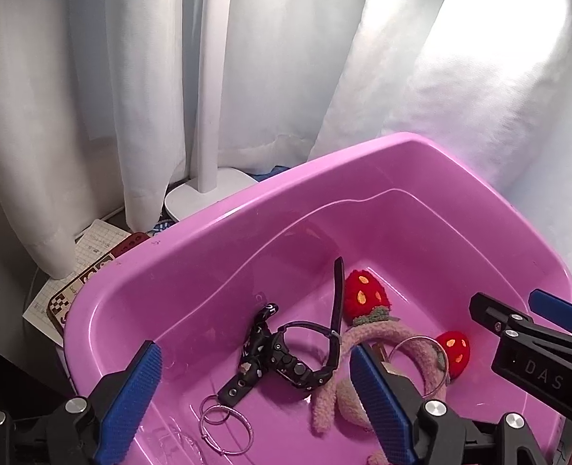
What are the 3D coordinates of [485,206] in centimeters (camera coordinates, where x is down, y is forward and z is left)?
(-3.2, 26.3, -20.5)

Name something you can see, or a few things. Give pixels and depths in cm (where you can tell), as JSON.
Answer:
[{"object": "pink tub", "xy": [207, 252], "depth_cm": 16.0}, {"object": "black watch", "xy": [296, 356]}]

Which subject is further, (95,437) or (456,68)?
(456,68)

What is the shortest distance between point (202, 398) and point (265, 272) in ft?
0.459

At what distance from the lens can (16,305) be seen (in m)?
0.316

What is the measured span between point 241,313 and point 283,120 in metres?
0.294

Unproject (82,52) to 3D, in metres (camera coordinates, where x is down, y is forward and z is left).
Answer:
(-0.191, 0.215, 0.196)

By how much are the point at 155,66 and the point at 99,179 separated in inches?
7.23

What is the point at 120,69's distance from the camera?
0.210 metres

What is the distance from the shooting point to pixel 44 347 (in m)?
0.403

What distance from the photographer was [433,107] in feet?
0.854

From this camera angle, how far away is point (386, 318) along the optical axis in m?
0.303

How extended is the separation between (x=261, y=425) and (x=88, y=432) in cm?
22.4

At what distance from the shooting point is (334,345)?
27.0 cm

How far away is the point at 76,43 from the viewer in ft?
0.675

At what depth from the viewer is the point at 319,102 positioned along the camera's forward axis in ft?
1.386

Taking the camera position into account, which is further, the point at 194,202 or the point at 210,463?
the point at 194,202

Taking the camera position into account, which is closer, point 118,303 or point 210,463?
point 118,303
